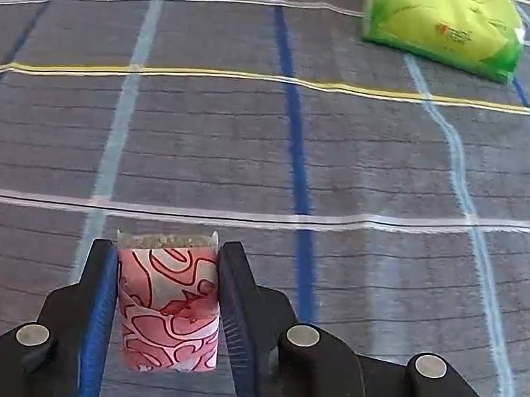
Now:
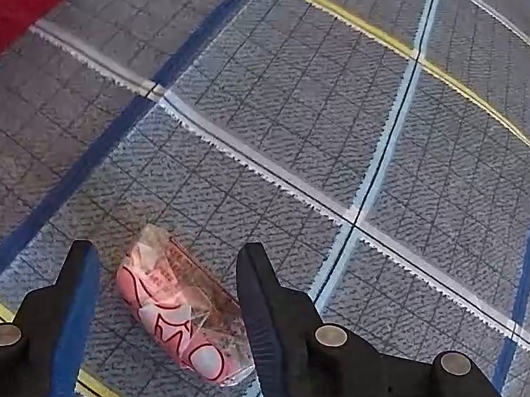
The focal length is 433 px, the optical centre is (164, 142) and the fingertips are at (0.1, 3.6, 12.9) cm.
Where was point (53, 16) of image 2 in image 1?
out of view
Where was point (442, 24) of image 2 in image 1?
[161, 32]
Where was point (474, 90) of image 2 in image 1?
[196, 66]
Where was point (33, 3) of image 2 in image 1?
out of view
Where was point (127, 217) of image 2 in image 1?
out of view
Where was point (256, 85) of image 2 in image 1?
[8, 148]
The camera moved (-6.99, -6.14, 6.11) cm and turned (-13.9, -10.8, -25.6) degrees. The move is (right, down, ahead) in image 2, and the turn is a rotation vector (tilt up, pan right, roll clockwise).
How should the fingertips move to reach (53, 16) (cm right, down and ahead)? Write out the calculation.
Same point in image 1: out of view, so can't triangulate
Depth by eye ≈ 20.7 cm
Right of the camera ≈ -5.6 cm
Down from the camera ≈ -6.3 cm
Offset = (right, down, depth) − fingertips = (-5.6, -6.3, 20.7) − (0.1, 3.6, 12.9) = (-5.7, -9.9, 7.8) cm
Would the fingertips close on that exact spot? no
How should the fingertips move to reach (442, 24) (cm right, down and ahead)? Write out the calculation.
Same point in image 1: (161, 32)
Lens distortion: too large to triangulate
Depth by eye ≈ 22.5 cm
Right of the camera ≈ 17.6 cm
Down from the camera ≈ -7.5 cm
Offset = (right, down, depth) − fingertips = (17.6, -7.5, 22.5) − (0.1, 3.6, 12.9) = (17.5, -11.1, 9.6) cm
Would the fingertips close on that exact spot? no
